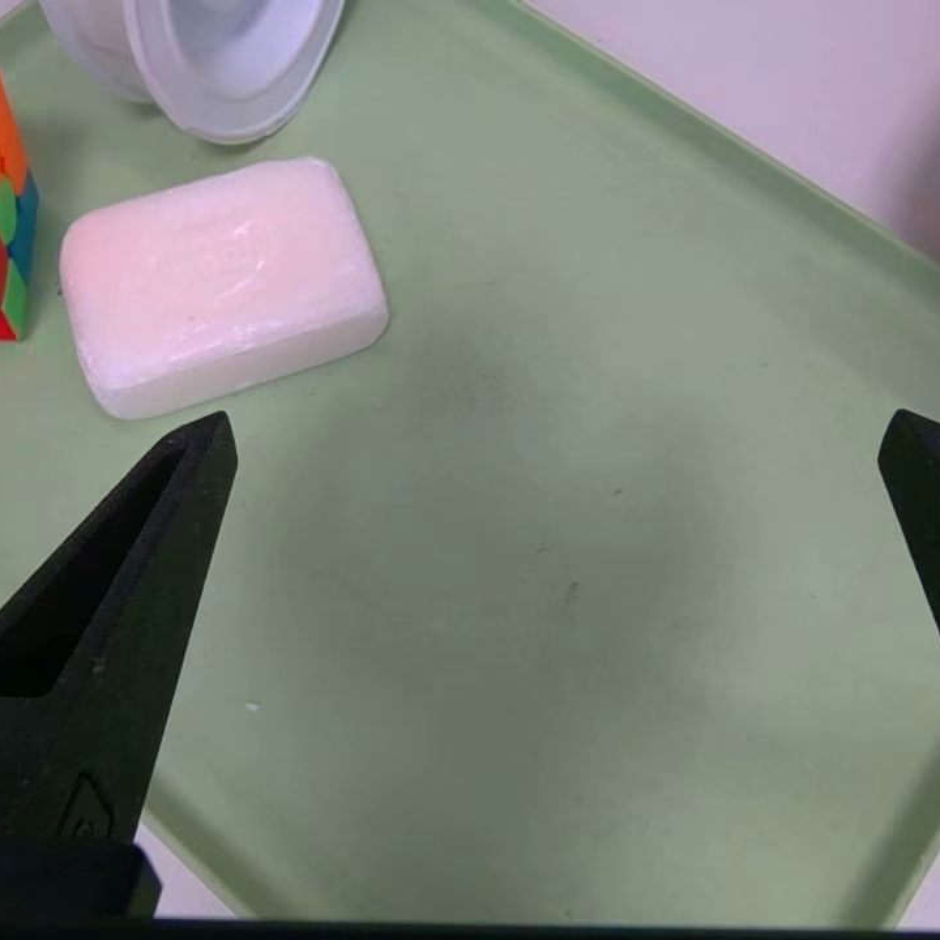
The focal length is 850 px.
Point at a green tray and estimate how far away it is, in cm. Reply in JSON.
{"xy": [571, 700], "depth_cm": 22.7}
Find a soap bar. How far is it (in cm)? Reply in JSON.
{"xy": [222, 285], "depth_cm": 23.6}
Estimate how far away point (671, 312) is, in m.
0.269
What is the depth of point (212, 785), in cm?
21.7
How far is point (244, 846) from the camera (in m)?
0.212
